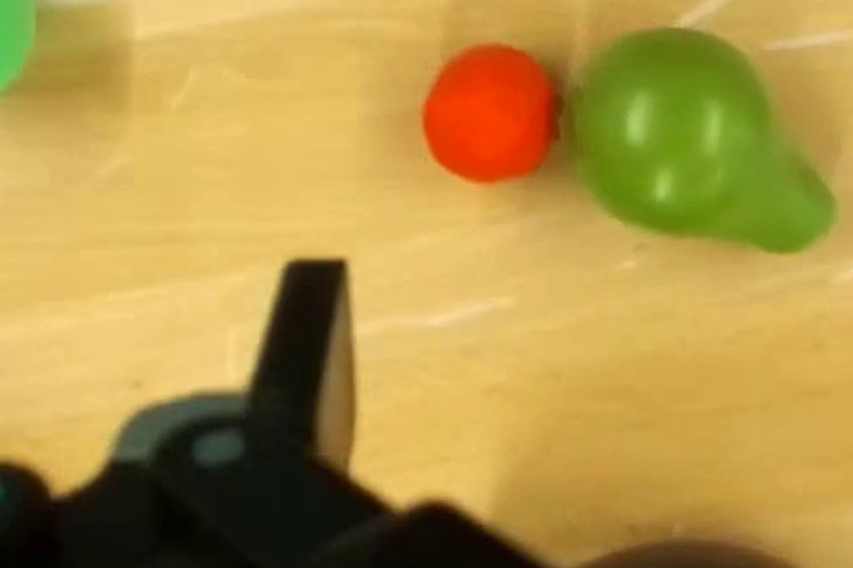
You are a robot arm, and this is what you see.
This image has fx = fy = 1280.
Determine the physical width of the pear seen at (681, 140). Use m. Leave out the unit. 0.061
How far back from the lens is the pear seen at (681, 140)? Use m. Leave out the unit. 0.387
